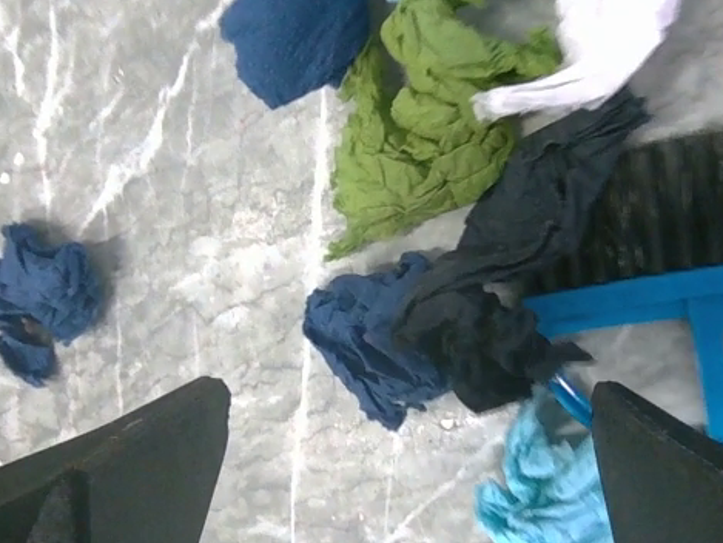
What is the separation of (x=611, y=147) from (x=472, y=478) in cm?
10.5

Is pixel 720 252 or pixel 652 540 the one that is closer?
pixel 652 540

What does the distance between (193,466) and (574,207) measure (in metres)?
0.10

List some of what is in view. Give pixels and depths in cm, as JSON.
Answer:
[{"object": "green wad", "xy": [429, 111], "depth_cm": 16.3}, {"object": "teal wad", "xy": [544, 499], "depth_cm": 16.5}, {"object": "navy wad", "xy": [370, 333], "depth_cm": 17.7}]

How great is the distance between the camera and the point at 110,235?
23.8 centimetres

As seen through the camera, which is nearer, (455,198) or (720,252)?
(720,252)

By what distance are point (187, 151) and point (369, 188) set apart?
6.7 cm

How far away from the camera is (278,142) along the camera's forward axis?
0.20 meters

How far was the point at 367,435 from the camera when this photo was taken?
21.0cm

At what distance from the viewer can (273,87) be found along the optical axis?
17.3 centimetres

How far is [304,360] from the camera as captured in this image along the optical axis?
0.21m

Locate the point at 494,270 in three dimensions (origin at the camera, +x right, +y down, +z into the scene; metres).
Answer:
(0.032, 0.000, 0.157)

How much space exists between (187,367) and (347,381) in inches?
2.62

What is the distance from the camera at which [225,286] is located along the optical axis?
22.2cm

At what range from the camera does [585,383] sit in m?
0.18

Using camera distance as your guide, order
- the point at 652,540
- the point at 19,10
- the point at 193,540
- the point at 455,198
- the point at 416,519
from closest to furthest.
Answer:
the point at 652,540 < the point at 193,540 < the point at 455,198 < the point at 416,519 < the point at 19,10

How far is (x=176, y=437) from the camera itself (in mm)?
123

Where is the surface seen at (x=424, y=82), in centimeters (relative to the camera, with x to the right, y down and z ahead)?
(1.5, -4.4, 16.0)
